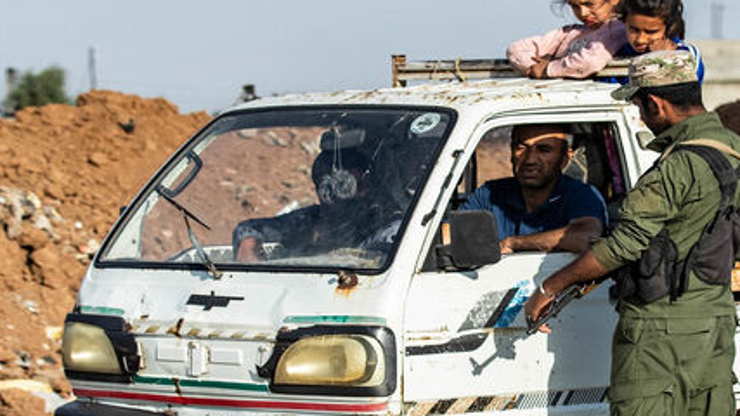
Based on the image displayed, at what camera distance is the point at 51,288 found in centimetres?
1474

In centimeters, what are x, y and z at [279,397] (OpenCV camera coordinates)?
(-32, 68, 592)

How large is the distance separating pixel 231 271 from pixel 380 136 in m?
0.80

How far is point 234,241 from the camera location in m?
6.62

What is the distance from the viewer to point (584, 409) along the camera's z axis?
6365 mm

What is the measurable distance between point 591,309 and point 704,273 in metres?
0.52

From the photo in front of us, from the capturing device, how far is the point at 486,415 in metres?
6.05

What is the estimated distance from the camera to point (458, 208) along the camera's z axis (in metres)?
6.52

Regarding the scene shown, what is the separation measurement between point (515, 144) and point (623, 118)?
49cm

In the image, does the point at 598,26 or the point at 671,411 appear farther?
the point at 598,26

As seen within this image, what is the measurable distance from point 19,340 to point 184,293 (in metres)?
7.35

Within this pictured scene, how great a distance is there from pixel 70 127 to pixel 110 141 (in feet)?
1.64

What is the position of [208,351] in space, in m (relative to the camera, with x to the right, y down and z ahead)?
(-0.59, 0.53, 6.10)

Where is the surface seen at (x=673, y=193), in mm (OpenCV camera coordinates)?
(1074, -52, 5950)

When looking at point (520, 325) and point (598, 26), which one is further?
point (598, 26)

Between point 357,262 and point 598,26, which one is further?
point 598,26

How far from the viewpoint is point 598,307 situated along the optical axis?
6450mm

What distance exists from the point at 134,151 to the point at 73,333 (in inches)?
458

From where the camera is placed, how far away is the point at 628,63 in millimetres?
6712

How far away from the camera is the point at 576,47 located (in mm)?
7381

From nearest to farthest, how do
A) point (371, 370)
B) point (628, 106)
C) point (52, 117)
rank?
point (371, 370) < point (628, 106) < point (52, 117)

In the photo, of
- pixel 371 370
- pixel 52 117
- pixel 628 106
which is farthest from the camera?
pixel 52 117

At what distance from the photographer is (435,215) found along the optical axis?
20.0 ft
